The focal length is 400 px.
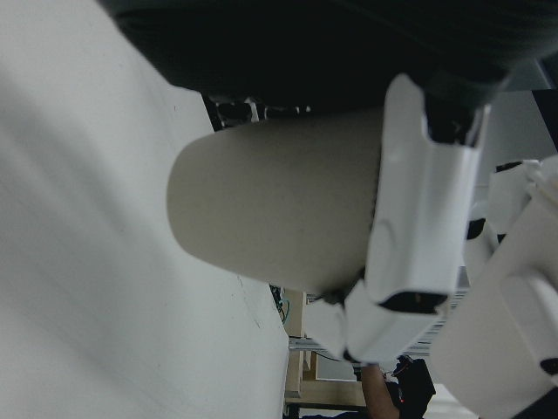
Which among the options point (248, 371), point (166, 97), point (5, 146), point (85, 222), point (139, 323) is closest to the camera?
point (5, 146)

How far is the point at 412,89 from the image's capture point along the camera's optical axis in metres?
0.075

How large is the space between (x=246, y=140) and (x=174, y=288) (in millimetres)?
409

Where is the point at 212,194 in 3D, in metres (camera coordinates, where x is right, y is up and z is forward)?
(-0.022, 0.004, 0.128)

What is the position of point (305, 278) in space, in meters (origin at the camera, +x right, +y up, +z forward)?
(0.007, -0.020, 0.114)

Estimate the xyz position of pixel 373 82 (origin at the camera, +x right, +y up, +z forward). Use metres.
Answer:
(0.020, 0.027, 0.087)

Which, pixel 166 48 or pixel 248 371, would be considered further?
pixel 248 371

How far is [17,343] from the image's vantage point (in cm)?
26.6

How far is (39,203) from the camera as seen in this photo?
0.287m

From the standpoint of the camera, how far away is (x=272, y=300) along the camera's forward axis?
3.574 feet

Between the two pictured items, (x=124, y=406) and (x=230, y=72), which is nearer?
(x=230, y=72)

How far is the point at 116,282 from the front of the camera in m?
0.378

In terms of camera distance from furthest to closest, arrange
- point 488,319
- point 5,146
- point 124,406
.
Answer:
1. point 124,406
2. point 5,146
3. point 488,319

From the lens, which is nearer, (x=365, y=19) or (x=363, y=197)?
(x=365, y=19)

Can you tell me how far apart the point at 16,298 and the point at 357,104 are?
27.1 centimetres

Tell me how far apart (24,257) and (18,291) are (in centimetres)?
2.3

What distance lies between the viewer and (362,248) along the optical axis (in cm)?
10.2

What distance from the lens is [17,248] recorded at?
267mm

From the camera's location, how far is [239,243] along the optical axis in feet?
0.401

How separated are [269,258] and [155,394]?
40.6 centimetres

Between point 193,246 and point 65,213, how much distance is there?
0.221 meters

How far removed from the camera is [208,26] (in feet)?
0.256

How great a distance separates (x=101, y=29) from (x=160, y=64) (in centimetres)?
33.2
